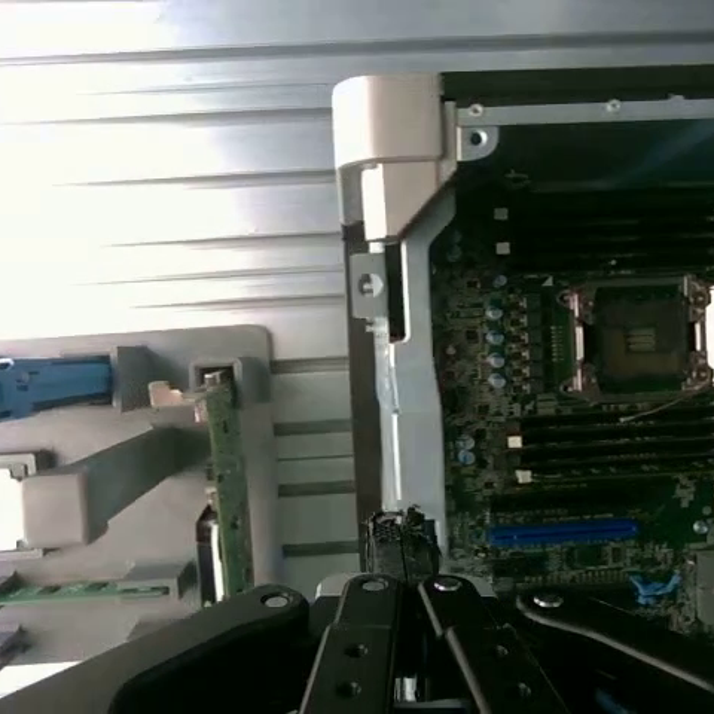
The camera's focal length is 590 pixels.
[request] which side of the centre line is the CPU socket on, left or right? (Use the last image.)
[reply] right
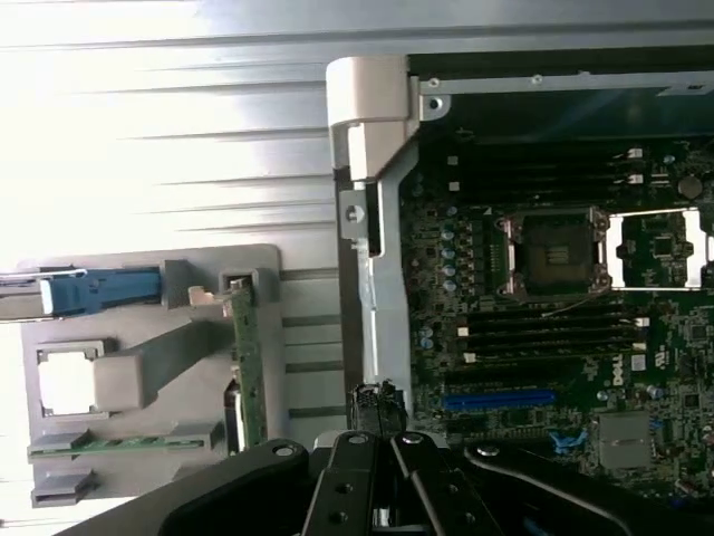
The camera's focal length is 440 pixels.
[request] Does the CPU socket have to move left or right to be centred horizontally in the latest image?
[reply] left
